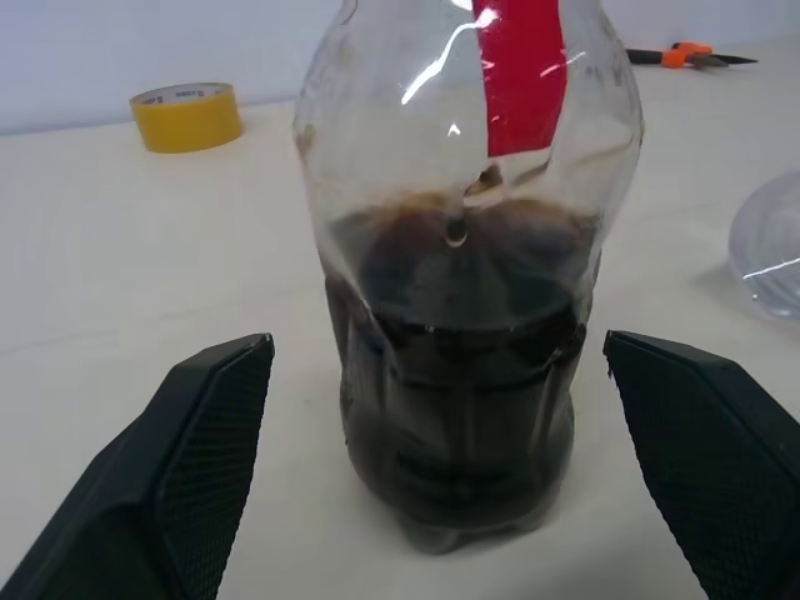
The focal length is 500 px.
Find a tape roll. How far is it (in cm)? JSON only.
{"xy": [190, 118], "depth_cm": 42.3}
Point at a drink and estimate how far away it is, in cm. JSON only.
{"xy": [434, 461], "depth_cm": 10.4}
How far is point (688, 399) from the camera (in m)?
0.076
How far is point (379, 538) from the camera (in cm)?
12.6
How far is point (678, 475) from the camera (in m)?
0.078
